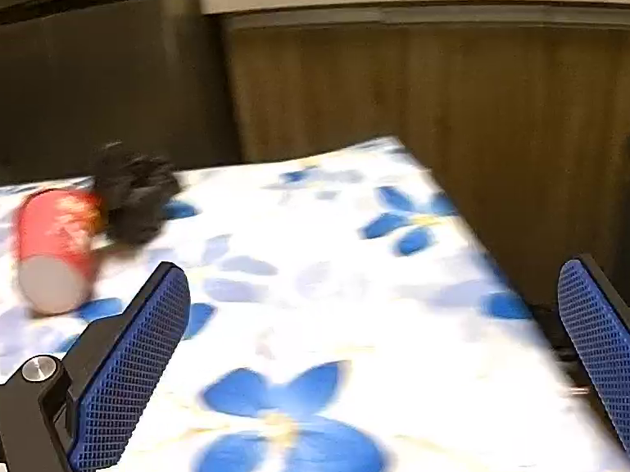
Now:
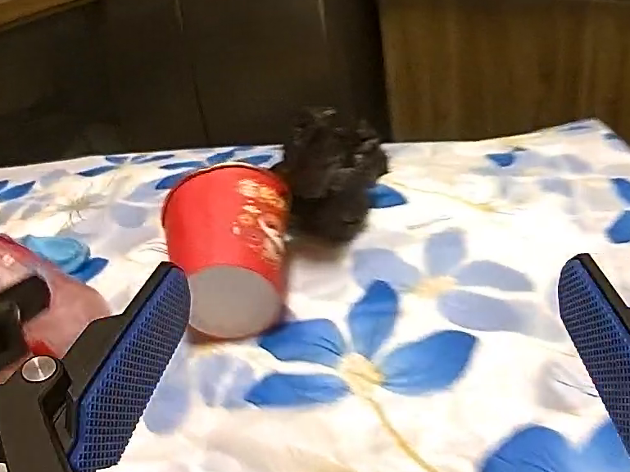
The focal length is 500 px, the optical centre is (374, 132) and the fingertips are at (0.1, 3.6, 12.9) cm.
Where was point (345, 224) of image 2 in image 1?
[142, 230]
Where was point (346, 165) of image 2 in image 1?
[140, 184]
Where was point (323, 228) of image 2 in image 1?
[124, 233]
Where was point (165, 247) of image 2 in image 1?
[13, 254]
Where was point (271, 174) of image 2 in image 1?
[88, 194]
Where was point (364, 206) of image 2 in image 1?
[161, 217]
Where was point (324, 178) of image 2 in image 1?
[112, 194]
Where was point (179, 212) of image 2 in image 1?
[21, 226]
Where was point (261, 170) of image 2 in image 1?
[78, 191]
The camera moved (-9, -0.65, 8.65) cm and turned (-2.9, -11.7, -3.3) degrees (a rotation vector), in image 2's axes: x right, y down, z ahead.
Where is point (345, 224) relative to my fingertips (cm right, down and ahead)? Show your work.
Same point in image 1: (142, 230)
Lens distortion: too large to triangulate
Depth ≈ 29.8 cm
Right of the camera = (x - centre x) · depth / focal length = (345 - 374) · 29.8 / 500 = -1.7 cm
Down from the camera = (y - centre y) · depth / focal length = (224 - 132) · 29.8 / 500 = 5.5 cm
From the fingertips = (right, down, depth) - fingertips = (-1.7, 5.5, 29.8) - (0.1, 3.6, 12.9) = (-1.8, 1.9, 16.9) cm
Would the fingertips close on that exact spot? no
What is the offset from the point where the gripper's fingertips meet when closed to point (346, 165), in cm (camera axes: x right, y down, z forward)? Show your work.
Same point in image 1: (140, 184)
Lens distortion: too large to triangulate
Depth ≈ 31.9 cm
Right of the camera = (x - centre x) · depth / focal length = (346 - 374) · 31.9 / 500 = -1.8 cm
Down from the camera = (y - centre y) · depth / focal length = (165 - 132) · 31.9 / 500 = 2.1 cm
From the fingertips = (right, down, depth) - fingertips = (-1.8, 2.1, 31.9) - (0.1, 3.6, 12.9) = (-1.9, -1.5, 19.0) cm
Would the fingertips close on that exact spot? no
